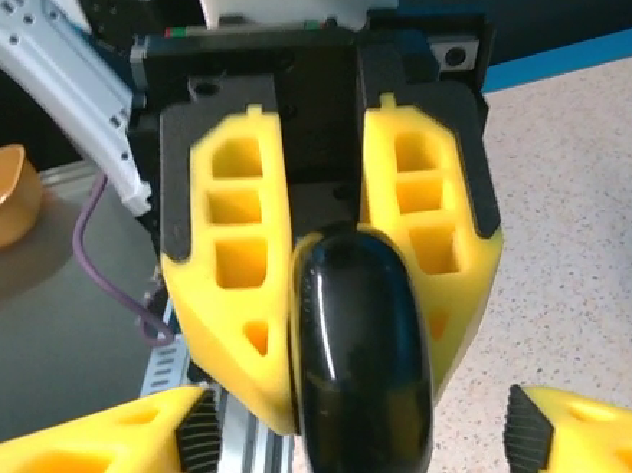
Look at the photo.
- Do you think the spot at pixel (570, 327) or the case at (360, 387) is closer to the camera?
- The case at (360, 387)
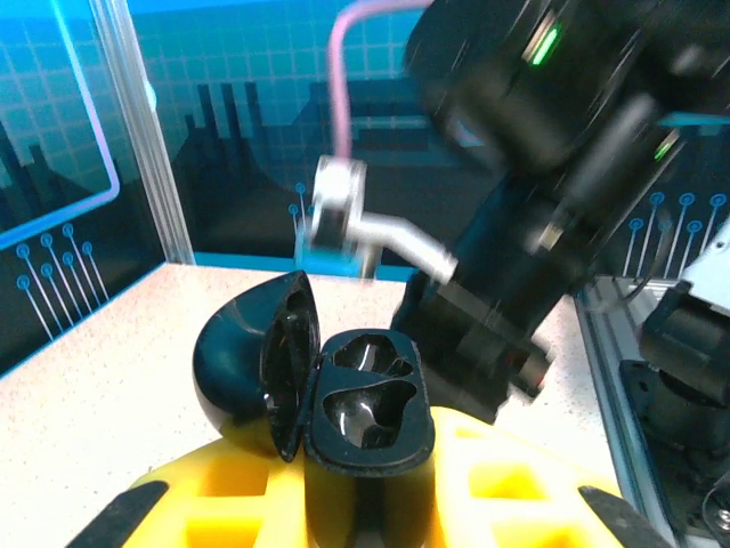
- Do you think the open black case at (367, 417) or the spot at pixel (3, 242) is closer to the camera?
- The open black case at (367, 417)
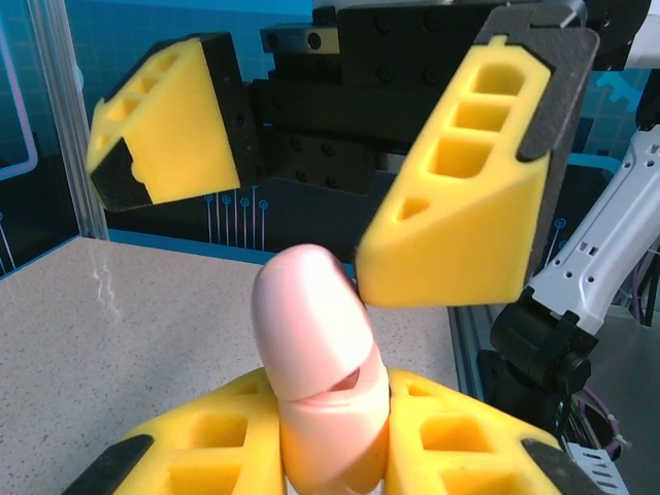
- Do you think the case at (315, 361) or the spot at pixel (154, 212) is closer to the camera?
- The case at (315, 361)
